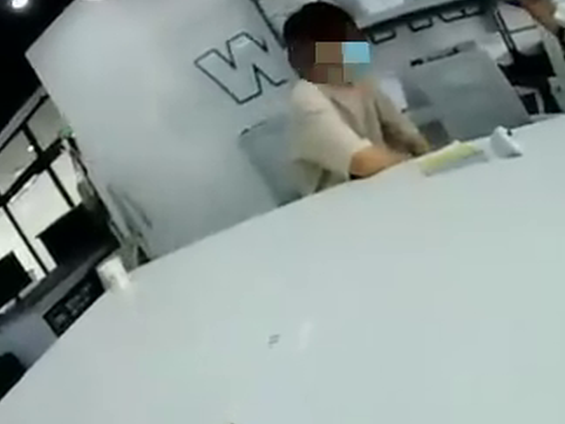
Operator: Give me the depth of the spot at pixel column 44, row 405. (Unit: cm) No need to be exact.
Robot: approximately 48 centimetres
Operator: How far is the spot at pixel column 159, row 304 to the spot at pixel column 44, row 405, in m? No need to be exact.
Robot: approximately 0.31 metres
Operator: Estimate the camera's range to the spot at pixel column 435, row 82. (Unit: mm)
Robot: approximately 1522 millimetres
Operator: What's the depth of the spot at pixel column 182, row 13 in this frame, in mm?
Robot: approximately 2446 millimetres
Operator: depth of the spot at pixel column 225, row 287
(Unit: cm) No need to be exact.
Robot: approximately 64 centimetres
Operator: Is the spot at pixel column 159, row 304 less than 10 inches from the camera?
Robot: no
